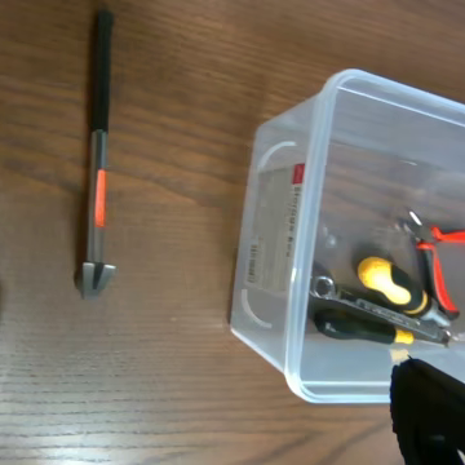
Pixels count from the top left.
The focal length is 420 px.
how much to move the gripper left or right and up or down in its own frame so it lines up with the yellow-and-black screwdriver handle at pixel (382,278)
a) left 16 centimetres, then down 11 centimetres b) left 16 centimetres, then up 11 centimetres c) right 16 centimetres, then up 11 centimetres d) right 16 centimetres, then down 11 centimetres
d) right 16 centimetres, then down 11 centimetres
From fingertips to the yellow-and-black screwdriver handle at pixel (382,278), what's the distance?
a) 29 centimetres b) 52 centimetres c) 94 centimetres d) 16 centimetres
a) 29 centimetres
